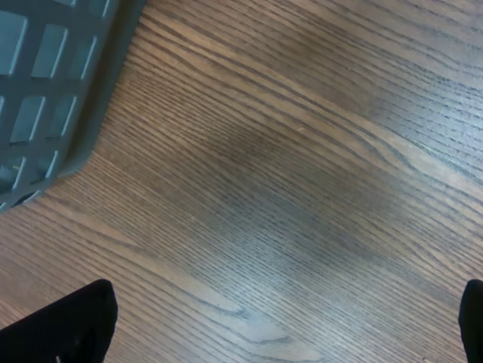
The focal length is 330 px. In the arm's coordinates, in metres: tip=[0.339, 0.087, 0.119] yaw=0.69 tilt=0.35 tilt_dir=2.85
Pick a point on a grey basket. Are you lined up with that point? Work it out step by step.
Grey basket: pixel (36, 43)
Going straight down, the gripper lands at: (320, 202)
Gap right in the picture ≈ -0.119 m
Gap up in the picture ≈ 0.085 m
Picture right, in the arm's axes = (cos(yaw), sin(yaw)) = (cos(0.69), sin(0.69)) = (0.771, 0.637)
Picture up, in the arm's axes = (-sin(yaw), cos(yaw)) = (-0.637, 0.771)
Move = gap right * picture right + gap up * picture up = -0.119 * (0.771, 0.637) + 0.085 * (-0.637, 0.771) = (-0.146, -0.010) m
Target = tip + move = (0.339, 0.087) + (-0.146, -0.010) = (0.193, 0.077) m
Length of the move = sqrt((-0.146)^2 + (-0.010)^2) = 0.146 m
Lined up (within 0.02 m)? 0.146 >= 0.02, so no
